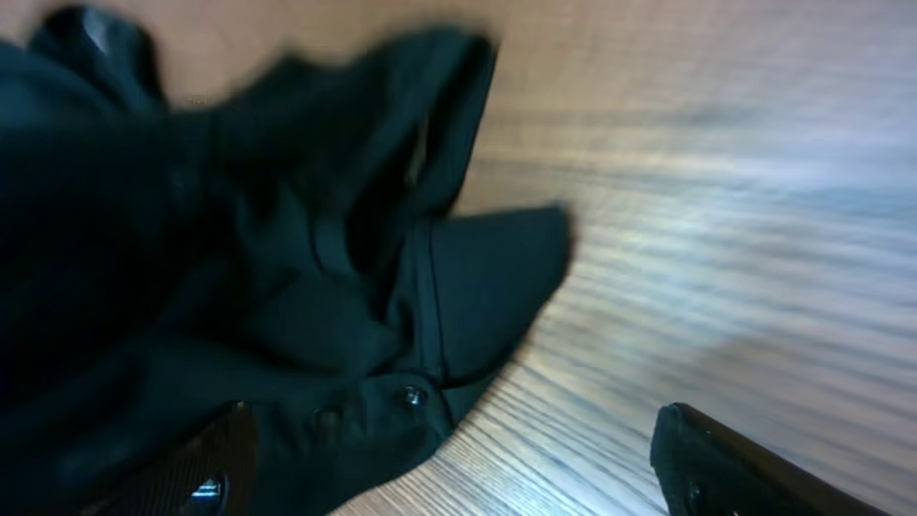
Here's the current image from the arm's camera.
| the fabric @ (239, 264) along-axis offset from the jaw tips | 0.176m |
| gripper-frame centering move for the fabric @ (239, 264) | left 0.129m, down 0.048m |
